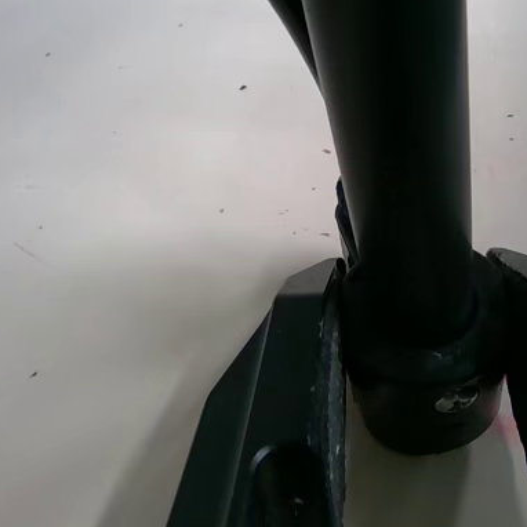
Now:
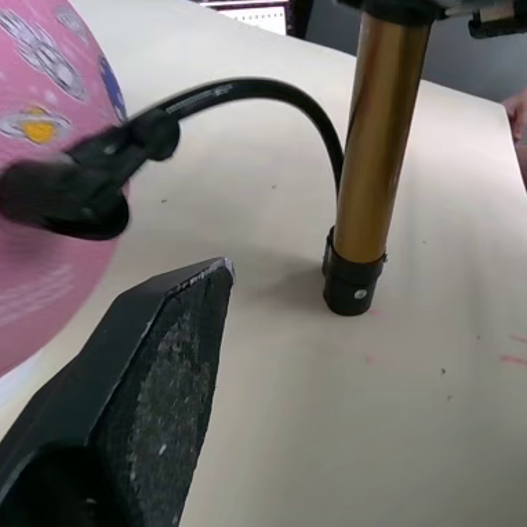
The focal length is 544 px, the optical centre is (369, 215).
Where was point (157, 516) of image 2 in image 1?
on the gripper
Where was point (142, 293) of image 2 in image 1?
on the gripper
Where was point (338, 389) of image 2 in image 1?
out of view
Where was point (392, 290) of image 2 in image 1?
out of view
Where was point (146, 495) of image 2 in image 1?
on the gripper
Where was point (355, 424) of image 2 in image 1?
out of view
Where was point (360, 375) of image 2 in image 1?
out of view
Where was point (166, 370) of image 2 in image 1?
on the gripper
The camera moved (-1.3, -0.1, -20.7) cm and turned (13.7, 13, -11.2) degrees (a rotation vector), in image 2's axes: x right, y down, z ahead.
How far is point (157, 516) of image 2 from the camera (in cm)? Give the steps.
Match in image 1: it moves with the camera, so can't triangulate
Depth by eye ≈ 6.5 cm
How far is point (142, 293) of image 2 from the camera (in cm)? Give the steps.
Match in image 1: it moves with the camera, so can't triangulate
Depth by eye ≈ 7.5 cm
